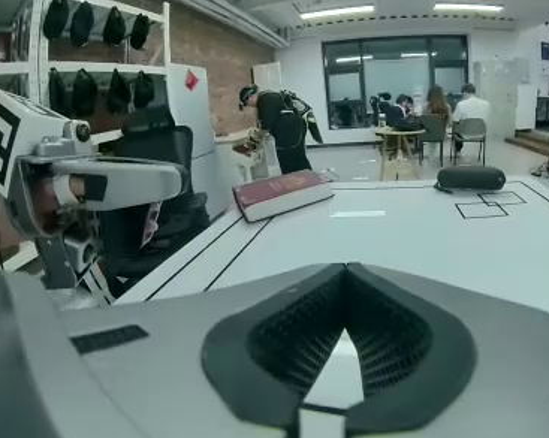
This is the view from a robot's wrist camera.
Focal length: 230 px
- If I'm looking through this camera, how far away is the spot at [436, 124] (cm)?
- about 223.9 cm
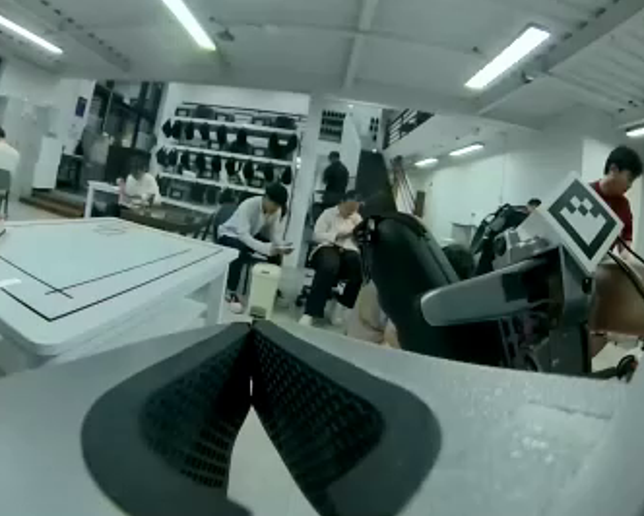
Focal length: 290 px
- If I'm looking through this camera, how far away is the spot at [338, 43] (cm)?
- about 283.4 cm
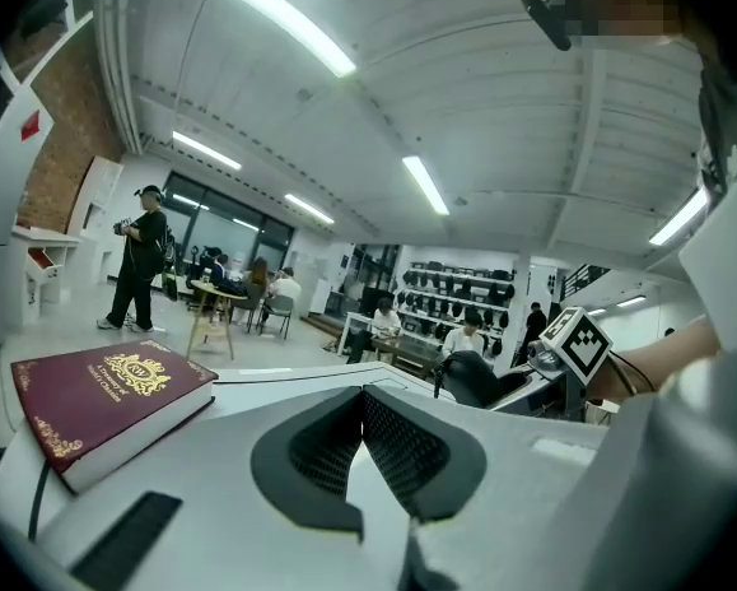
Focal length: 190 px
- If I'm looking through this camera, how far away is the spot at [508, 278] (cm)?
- about 274.1 cm
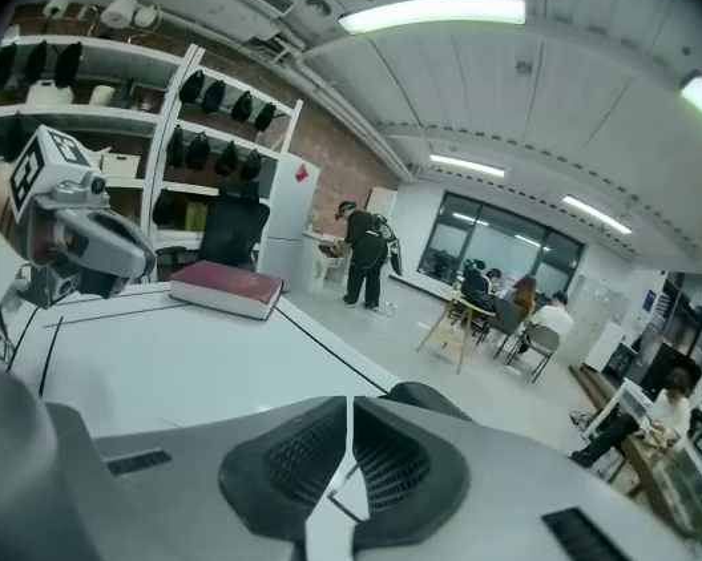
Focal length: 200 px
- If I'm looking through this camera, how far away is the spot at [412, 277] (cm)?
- about 498.8 cm
